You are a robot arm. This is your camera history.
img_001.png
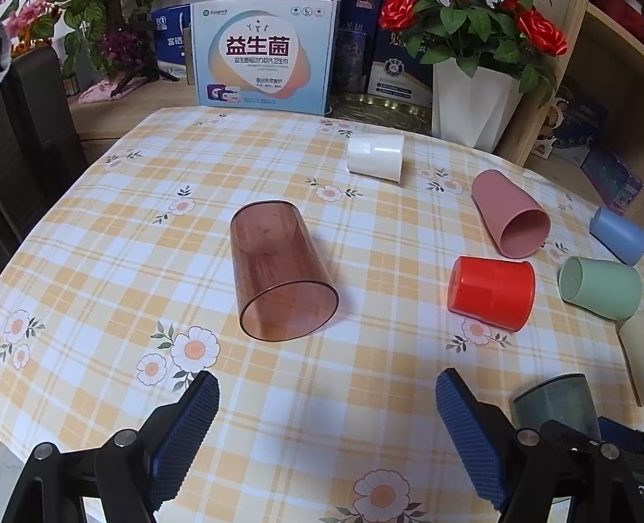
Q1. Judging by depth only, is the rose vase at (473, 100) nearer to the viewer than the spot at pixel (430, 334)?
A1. no

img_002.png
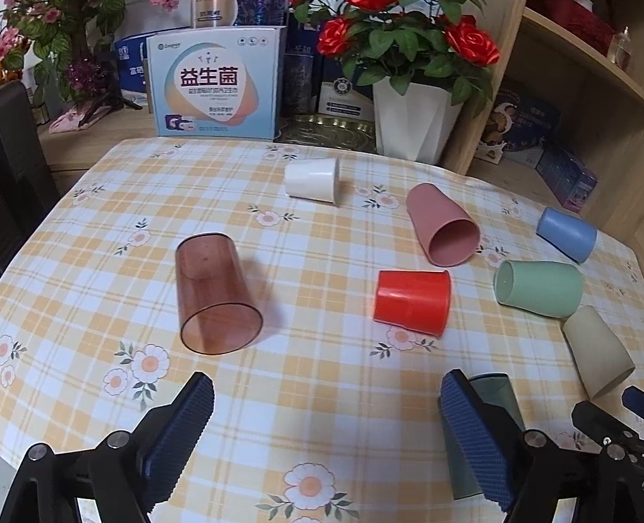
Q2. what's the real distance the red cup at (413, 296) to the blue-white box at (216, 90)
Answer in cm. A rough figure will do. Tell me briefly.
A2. Roughly 54 centimetres.

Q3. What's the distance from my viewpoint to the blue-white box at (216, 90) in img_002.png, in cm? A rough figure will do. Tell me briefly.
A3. Around 54 centimetres.

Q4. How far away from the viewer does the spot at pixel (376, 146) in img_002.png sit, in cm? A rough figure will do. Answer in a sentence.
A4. The depth is 64 centimetres.

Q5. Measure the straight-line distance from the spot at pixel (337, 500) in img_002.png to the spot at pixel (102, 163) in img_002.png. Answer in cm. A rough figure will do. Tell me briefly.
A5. About 63 centimetres.

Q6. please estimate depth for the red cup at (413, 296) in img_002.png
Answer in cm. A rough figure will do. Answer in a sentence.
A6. The red cup at (413, 296) in img_002.png sits about 27 centimetres away.

